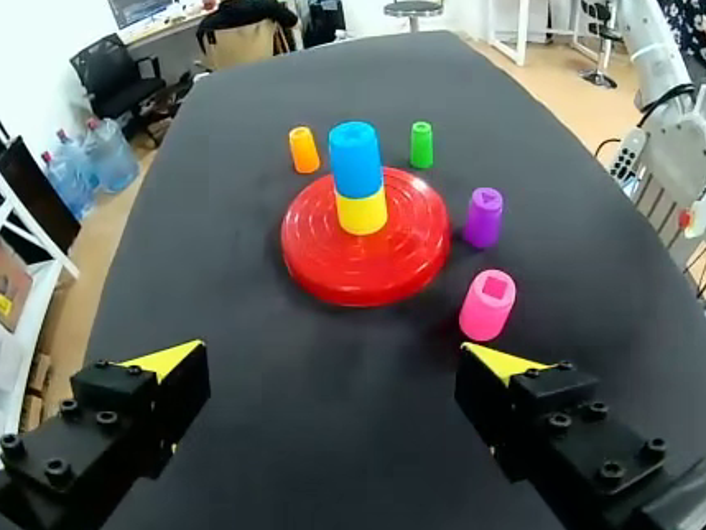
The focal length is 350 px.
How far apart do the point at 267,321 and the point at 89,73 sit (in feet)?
7.599

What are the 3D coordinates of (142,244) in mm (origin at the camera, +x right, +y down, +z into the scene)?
(-273, -20, 392)

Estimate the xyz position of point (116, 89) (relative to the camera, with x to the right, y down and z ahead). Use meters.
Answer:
(-1.601, -1.140, 1.714)

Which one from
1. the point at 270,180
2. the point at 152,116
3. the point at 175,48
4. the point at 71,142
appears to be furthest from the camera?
the point at 175,48

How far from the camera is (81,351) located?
1.077 m

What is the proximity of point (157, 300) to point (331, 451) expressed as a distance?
0.797 ft

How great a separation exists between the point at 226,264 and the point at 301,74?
1.683 feet

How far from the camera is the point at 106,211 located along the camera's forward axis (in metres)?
1.638

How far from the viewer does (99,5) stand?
1.725m

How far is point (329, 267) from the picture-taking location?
1.033ft

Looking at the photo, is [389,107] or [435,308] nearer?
[435,308]

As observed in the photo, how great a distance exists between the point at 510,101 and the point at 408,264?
410mm

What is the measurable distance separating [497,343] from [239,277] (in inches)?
10.05

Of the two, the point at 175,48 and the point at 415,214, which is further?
the point at 175,48

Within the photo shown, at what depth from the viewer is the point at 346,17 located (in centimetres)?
243.3

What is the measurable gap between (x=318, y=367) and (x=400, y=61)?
0.655m

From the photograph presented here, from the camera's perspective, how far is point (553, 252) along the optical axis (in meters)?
0.316

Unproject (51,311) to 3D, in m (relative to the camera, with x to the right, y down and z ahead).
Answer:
(-1.454, 0.291, 1.214)

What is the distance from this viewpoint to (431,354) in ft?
0.902

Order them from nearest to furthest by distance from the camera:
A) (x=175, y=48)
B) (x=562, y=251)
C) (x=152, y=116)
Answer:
(x=562, y=251) → (x=152, y=116) → (x=175, y=48)

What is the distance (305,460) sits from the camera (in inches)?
9.15

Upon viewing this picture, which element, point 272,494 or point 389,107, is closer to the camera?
point 272,494

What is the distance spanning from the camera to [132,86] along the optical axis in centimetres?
180.8
